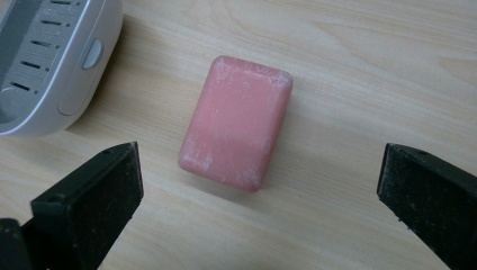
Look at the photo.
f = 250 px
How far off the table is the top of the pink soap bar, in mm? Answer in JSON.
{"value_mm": 30}

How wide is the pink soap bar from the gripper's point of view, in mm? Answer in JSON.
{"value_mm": 51}

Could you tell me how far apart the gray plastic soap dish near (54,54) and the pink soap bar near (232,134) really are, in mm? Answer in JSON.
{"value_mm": 131}

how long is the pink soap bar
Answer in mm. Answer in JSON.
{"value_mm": 73}

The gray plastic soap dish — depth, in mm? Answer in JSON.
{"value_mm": 161}

